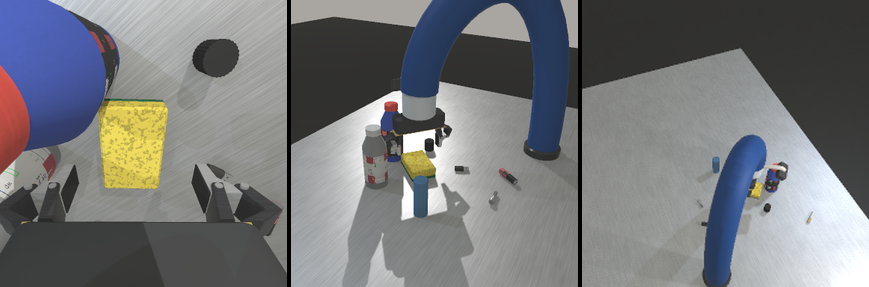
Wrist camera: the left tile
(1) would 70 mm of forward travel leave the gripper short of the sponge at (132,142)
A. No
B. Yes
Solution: A. No
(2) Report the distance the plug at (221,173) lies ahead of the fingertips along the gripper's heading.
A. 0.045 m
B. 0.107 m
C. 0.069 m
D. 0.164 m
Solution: A. 0.045 m
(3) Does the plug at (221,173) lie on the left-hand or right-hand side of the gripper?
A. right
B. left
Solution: A. right
